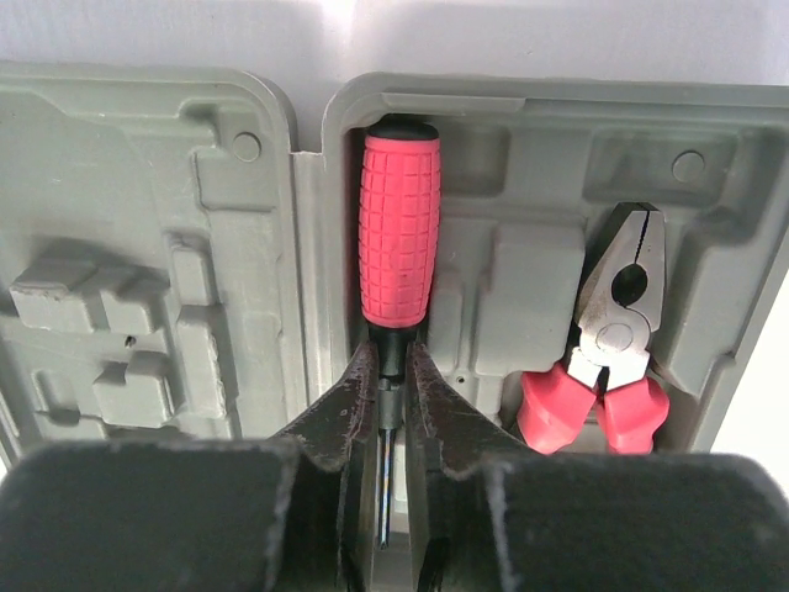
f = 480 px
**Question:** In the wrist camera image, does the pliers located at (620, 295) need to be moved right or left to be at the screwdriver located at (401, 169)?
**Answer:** left

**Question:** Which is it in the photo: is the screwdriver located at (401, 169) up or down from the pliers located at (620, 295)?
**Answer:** up

